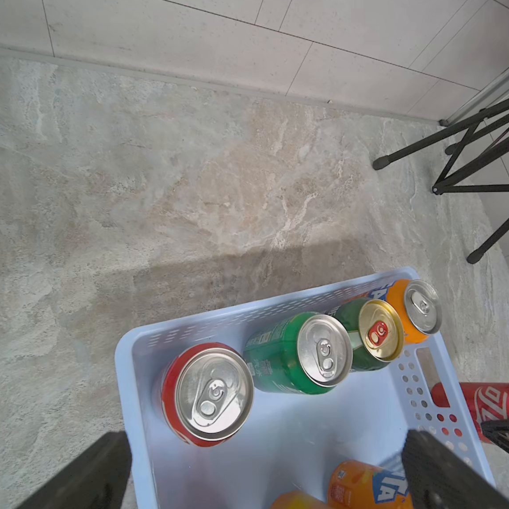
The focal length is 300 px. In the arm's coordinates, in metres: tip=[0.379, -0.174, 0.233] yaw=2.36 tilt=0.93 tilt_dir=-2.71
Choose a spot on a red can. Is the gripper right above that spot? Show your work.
Red can: at (208, 393)
Spot straight below the gripper: (196, 421)
Error right in the picture ≈ 0.005 m
Error up in the picture ≈ 0.015 m
Picture right, in the arm's axes = (cos(yaw), sin(yaw)) = (cos(2.36), sin(2.36)) = (-0.710, 0.704)
Picture up, in the arm's axes = (-sin(yaw), cos(yaw)) = (-0.704, -0.710)
Move = error right × picture right + error up × picture up = 0.005 × (-0.710, 0.704) + 0.015 × (-0.704, -0.710) = (-0.014, -0.007) m
Target = tip + move = (0.379, -0.174) + (-0.014, -0.007) = (0.365, -0.181) m
Distance to move = √((-0.014)² + (-0.007)²) = 0.016 m
Lined up (within 0.02 m)? 0.016 < 0.02, so yes
